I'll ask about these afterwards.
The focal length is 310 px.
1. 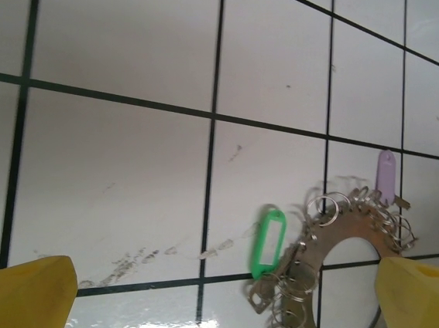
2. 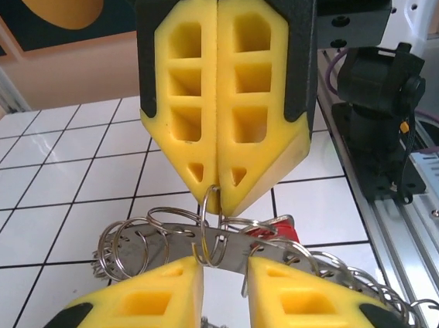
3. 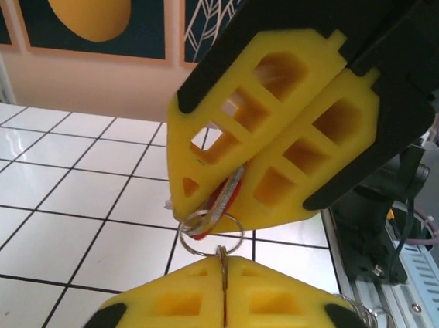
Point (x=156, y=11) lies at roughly 0.61 m from the camera.
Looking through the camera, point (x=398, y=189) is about 0.34 m away.
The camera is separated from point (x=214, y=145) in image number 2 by 0.09 m.
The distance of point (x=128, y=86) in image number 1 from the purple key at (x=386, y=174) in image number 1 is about 0.23 m.
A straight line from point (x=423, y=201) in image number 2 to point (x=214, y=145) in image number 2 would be 0.36 m long.
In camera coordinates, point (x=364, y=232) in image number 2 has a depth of 0.34 m.
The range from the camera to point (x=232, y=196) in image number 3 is 0.08 m.
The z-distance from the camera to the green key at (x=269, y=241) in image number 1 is 0.21 m.
